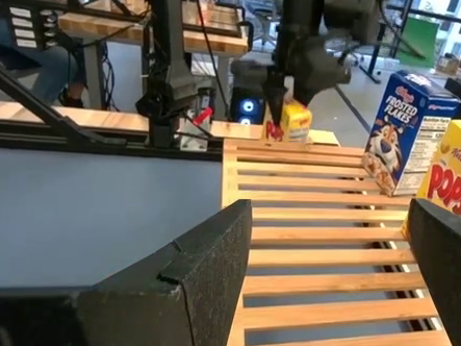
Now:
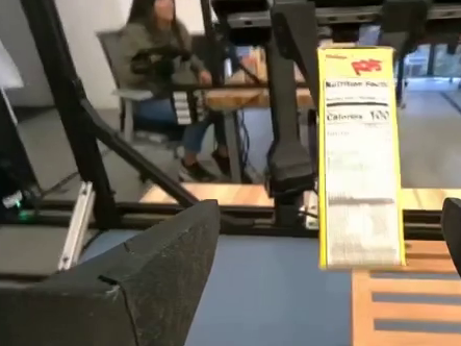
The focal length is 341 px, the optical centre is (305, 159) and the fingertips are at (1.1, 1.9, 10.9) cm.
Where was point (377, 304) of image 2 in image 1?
[242, 176]
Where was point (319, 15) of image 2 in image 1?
out of view
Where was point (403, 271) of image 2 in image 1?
[263, 159]
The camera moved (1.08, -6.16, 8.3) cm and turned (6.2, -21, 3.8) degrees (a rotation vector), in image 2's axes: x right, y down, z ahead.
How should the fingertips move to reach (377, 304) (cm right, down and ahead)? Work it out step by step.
Same point in image 1: (242, 176)
Lens distortion: small
Without the rotation = (242, 176) rotated by (-6.2, 21, -3.8) degrees = (371, 214)
Shift in y = 214 − 304 = -90 px
Pixels from centre = 214 − 159 = 55 px
Depth = (focal length × move down − pixels from centre × move ahead) ÷ shift = (341 × (-6.16) − 55 × 8.3) ÷ (-90) = (-2100.56 − 456.5) ÷ (-90) = -2557.06 ÷ (-90) = 28.4 cm
Right of the camera = (x − centre x) × depth ÷ focal length = (377 − 305) × 28.4 ÷ 341 = 6.0 cm
Down from the camera = (y − centre y) × depth ÷ focal length = (304 − 159) × 28.4 ÷ 341 = 12.1 cm
Offset = (right, down, depth) − fingertips = (6.0, 12.1, 28.4) − (1.1, 1.9, 10.9) = (4.9, 10.2, 17.5) cm
Is that point where the fingertips would close? no
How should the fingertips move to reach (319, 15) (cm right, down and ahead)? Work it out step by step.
Same point in image 1: out of view, so can't triangulate
Depth by eye ≈ 23.0 cm
Right of the camera = (x − centre x) × depth ÷ focal length = (319 − 305) × 23.0 ÷ 341 = 0.9 cm
Down from the camera = (y − centre y) × depth ÷ focal length = (15 − 159) × 23.0 ÷ 341 = -9.7 cm
Offset = (right, down, depth) − fingertips = (0.9, -9.7, 23.0) − (1.1, 1.9, 10.9) = (-0.2, -11.6, 12.1) cm
Is that point where the fingertips would close? no
